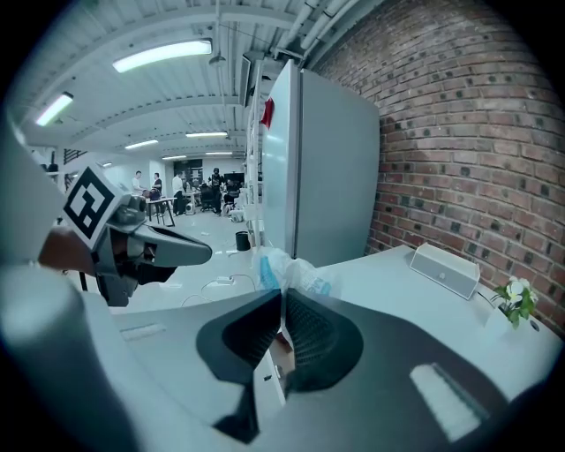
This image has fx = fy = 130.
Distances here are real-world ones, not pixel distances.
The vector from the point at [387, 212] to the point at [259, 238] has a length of 0.90 meters.
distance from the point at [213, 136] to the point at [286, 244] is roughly 4.33 meters
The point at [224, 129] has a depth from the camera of 3.30 meters.
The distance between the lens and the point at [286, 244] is 0.53 meters.
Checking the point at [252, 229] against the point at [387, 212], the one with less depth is the point at [387, 212].
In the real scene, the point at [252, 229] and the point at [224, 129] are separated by 3.62 meters, point to point.
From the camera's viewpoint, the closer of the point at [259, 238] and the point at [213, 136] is the point at [259, 238].
